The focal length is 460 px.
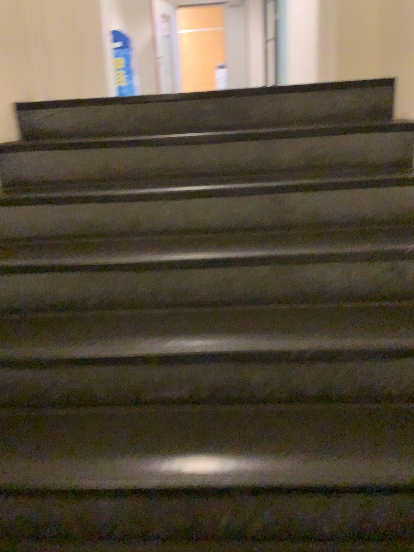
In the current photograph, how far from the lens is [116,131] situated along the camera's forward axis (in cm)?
205

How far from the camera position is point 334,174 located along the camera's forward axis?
175 cm

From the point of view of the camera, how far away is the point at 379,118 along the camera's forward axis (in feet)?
6.30

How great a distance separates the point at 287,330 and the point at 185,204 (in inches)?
24.1

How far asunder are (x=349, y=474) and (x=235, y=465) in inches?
9.4

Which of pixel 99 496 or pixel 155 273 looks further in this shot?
pixel 155 273

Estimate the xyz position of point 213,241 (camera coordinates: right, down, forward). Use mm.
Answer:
(24, -94, 1521)

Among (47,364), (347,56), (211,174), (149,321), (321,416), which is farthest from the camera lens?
(347,56)

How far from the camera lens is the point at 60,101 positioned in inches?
82.6

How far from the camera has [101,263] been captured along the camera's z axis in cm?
142

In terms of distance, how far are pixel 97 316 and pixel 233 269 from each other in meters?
0.44

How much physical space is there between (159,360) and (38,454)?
0.36 metres

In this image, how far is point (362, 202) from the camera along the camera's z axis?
156 cm

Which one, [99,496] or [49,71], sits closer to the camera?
[99,496]

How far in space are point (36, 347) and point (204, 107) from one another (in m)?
1.28

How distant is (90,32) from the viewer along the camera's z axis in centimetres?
232

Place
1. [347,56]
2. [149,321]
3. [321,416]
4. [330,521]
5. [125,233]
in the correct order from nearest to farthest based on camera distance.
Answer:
[330,521] → [321,416] → [149,321] → [125,233] → [347,56]

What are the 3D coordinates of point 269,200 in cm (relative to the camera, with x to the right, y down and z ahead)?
(22, -24, 159)

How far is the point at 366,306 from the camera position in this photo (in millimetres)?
1351

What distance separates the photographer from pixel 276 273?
138 centimetres

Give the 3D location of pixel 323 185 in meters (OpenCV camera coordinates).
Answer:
(0.42, -0.30, 1.64)

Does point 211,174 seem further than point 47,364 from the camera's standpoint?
Yes

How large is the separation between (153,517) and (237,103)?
1627mm
